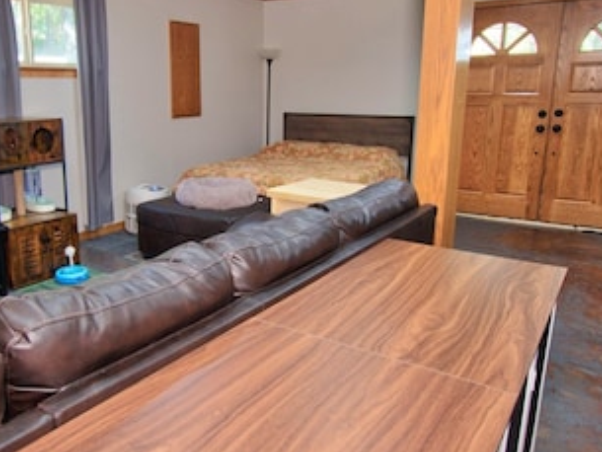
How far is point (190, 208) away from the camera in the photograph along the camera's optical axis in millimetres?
4037

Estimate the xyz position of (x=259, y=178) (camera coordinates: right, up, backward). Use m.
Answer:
(-0.41, 0.43, -4.97)

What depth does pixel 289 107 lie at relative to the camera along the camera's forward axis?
6.96 metres

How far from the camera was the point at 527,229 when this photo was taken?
18.6ft

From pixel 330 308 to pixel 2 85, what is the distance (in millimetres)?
3421

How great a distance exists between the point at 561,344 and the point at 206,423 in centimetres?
278

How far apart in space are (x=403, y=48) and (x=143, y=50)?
2.79 m

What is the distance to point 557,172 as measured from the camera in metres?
5.71

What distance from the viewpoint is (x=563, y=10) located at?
5396mm

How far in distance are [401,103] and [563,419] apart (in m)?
4.33

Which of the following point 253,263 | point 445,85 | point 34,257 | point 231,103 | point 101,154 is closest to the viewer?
point 253,263

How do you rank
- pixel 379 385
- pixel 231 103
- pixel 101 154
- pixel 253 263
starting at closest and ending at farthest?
pixel 379 385 < pixel 253 263 < pixel 101 154 < pixel 231 103

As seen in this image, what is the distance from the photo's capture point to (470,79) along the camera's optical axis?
5.88 meters

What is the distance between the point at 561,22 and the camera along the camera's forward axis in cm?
542

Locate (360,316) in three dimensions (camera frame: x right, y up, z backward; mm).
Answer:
(140, -233, -1472)

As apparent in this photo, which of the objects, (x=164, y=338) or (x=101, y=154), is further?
(x=101, y=154)

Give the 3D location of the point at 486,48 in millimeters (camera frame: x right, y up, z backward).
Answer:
(1776, 1767, -5786)

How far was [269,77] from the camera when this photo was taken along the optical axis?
22.9ft

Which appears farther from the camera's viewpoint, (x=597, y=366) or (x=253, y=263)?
(x=597, y=366)

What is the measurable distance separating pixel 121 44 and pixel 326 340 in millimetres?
4386

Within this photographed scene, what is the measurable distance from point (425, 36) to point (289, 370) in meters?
2.17

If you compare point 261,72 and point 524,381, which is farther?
point 261,72

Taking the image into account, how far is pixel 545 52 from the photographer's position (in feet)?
18.2
